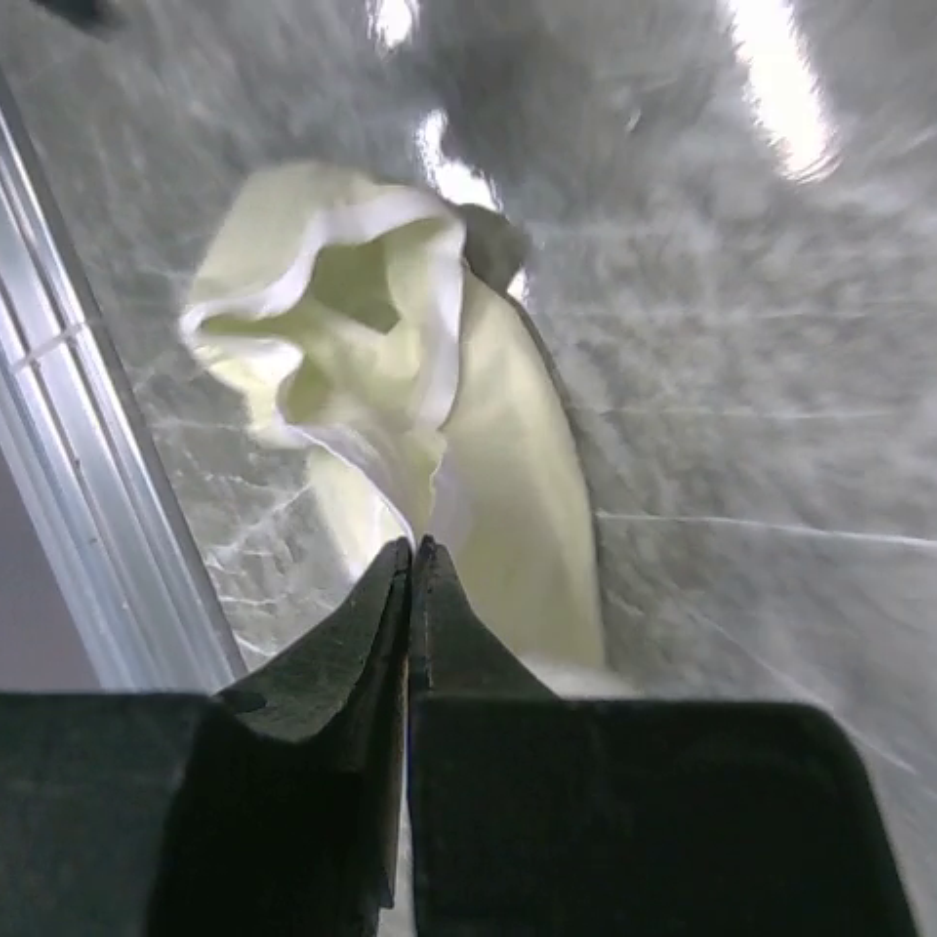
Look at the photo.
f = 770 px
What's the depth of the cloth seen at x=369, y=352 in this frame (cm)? The cloth seen at x=369, y=352 has a depth from the camera of 27.7 cm.
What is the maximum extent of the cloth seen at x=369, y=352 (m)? Lengthwise, the cloth seen at x=369, y=352 comes in at around 0.231 m.
